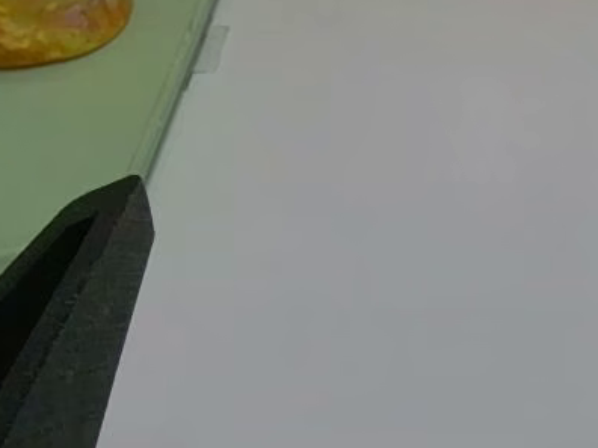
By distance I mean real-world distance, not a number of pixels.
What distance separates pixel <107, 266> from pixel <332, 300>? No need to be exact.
Approximately 6 inches.
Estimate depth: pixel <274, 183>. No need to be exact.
It's roughly 12 inches from the lens.
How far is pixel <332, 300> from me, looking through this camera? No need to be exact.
That's 10 inches.
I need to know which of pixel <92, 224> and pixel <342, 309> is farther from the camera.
Pixel <342, 309>, it's more distant.
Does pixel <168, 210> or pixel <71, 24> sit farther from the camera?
Pixel <71, 24>, I'd say.
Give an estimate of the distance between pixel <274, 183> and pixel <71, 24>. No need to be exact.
Estimated: 4 inches.
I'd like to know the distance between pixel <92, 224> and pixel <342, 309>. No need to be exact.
Best guess: 6 inches.
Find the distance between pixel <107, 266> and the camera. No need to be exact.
Maybe 4 inches.
